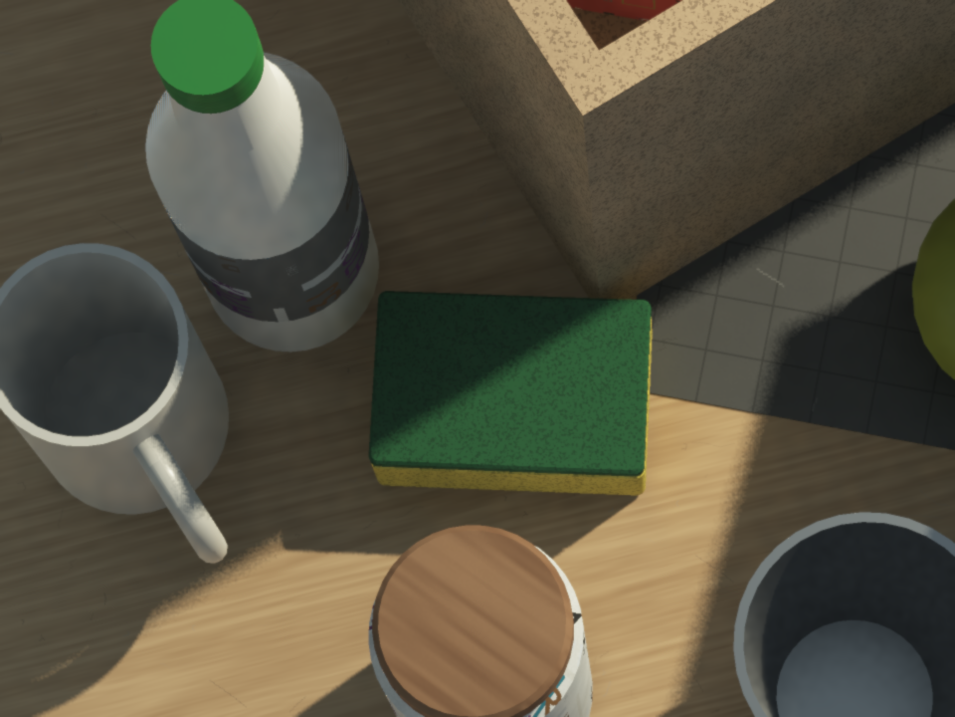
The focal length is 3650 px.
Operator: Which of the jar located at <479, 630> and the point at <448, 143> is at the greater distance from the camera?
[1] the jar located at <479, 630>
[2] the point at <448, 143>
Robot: [2]
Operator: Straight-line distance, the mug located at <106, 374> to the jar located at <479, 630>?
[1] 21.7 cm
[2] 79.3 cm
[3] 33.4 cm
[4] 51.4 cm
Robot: [1]
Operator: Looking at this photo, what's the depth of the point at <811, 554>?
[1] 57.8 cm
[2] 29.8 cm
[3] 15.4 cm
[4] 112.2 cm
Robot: [4]
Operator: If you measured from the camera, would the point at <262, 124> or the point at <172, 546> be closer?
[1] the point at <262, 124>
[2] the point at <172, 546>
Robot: [1]
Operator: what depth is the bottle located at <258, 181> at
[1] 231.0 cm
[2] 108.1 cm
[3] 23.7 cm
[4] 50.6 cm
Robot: [2]
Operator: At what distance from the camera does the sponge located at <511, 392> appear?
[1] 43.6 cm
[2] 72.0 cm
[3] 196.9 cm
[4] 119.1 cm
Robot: [4]
